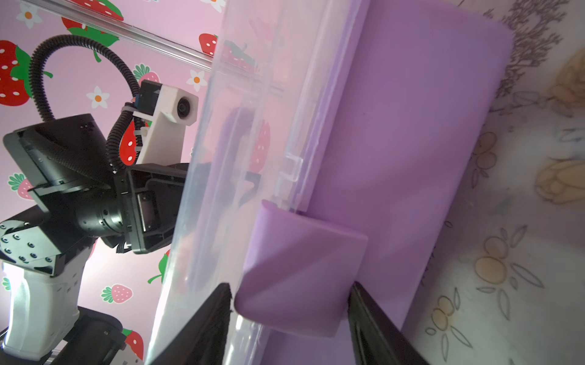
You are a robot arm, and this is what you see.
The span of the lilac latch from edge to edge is 44 mm.
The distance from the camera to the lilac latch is 82 mm.
